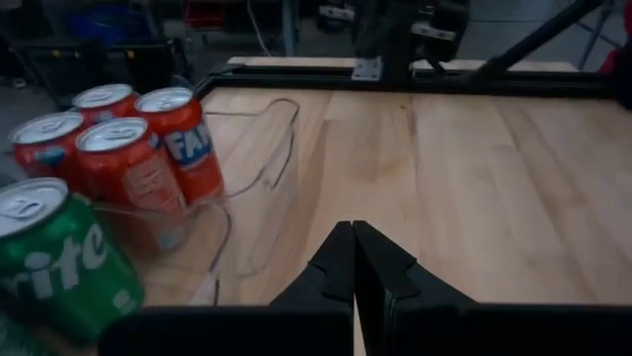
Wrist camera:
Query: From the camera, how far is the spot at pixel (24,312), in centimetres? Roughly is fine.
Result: 20 cm.
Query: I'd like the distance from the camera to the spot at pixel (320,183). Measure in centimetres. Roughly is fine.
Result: 40 cm.
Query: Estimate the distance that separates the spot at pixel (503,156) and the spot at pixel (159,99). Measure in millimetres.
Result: 423 mm.
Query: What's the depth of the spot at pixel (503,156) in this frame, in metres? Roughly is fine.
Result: 0.43 m.
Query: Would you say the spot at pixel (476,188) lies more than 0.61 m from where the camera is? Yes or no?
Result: No.
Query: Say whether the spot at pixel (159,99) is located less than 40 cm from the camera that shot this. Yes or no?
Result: Yes.
